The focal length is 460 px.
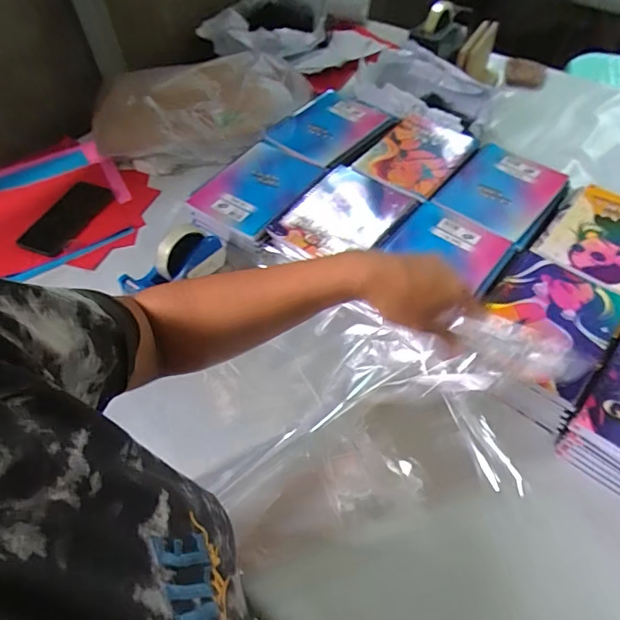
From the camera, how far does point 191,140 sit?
0.834 metres

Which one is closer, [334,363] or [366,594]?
[366,594]

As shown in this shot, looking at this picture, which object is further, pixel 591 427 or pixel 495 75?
pixel 495 75

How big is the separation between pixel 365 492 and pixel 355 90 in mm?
777

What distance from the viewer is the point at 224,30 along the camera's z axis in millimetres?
1063

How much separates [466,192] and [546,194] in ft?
0.424

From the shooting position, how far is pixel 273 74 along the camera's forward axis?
34.04 inches

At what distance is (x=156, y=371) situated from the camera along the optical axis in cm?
41.5

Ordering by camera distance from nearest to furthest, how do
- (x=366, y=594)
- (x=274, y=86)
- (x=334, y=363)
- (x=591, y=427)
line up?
1. (x=366, y=594)
2. (x=591, y=427)
3. (x=334, y=363)
4. (x=274, y=86)

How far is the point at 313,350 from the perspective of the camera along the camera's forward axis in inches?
25.23

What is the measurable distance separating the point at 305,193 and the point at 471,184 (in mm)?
276

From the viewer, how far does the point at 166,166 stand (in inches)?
34.21

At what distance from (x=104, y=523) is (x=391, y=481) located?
39.6 centimetres

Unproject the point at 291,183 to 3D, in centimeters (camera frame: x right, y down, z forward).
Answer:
(-3.1, -21.0, 76.9)

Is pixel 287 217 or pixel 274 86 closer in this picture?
pixel 287 217

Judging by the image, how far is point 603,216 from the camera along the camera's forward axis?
0.714 metres

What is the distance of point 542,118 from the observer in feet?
3.291

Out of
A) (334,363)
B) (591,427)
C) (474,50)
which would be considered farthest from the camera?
(474,50)

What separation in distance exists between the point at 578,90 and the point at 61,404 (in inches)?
48.28

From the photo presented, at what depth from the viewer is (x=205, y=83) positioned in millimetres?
895

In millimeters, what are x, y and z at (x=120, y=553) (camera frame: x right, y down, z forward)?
(-90, 116, 220)

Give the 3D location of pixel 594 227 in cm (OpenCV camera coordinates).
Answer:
(43.2, -12.6, 70.1)

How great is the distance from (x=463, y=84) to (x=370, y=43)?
306 millimetres
